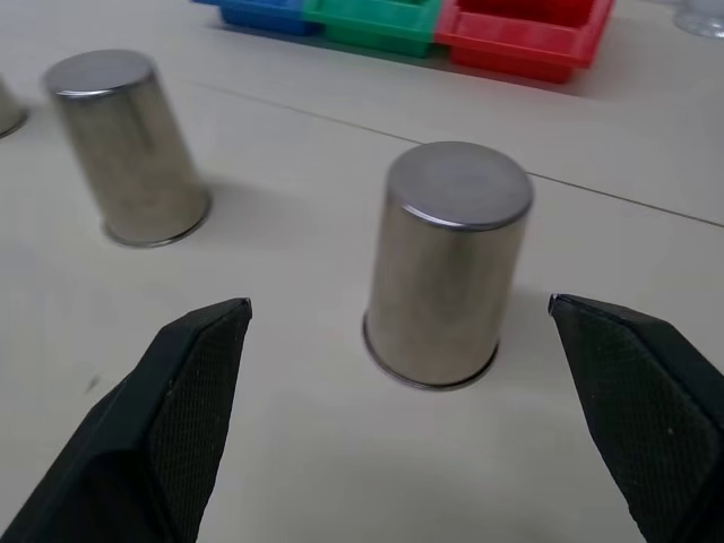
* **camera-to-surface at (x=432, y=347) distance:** 6.6 in
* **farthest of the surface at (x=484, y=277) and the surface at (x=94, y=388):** The surface at (x=94, y=388)
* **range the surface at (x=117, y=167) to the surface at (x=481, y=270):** 6.6 in
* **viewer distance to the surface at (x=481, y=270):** 5.6 in
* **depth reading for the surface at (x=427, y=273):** 5.7 in
